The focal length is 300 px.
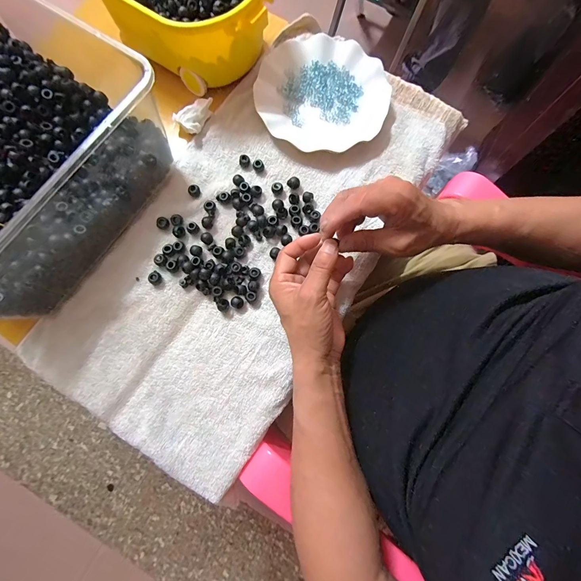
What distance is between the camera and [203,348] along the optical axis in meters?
0.36

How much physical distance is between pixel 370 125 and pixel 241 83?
199mm

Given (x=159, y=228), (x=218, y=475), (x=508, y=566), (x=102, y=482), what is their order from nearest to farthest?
(x=508, y=566) → (x=218, y=475) → (x=159, y=228) → (x=102, y=482)

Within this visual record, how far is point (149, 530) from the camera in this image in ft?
2.47

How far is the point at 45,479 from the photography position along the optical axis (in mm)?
793

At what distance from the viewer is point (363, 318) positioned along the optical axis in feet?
1.35

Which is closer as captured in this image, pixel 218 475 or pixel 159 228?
pixel 218 475

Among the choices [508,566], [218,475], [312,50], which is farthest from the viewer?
[312,50]

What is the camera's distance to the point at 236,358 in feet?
1.19

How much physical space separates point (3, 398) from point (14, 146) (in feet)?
2.73

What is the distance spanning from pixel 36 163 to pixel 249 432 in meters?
0.41

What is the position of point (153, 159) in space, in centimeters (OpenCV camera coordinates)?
(-16.0, -15.3, 35.4)

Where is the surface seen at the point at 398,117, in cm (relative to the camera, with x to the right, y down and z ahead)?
(15.2, -24.2, 42.4)

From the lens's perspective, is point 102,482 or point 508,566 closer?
point 508,566

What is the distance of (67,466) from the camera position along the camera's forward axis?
802 millimetres

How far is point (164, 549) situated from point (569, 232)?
102.2cm

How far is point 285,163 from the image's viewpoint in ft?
1.37

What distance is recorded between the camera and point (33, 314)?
0.34 metres

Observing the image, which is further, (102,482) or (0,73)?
(102,482)

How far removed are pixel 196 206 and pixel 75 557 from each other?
3.892ft

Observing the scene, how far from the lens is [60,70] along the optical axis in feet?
1.20

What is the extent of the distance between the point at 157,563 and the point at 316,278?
34.97 inches

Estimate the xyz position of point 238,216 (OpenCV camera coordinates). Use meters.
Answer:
(-0.068, -0.097, 0.396)
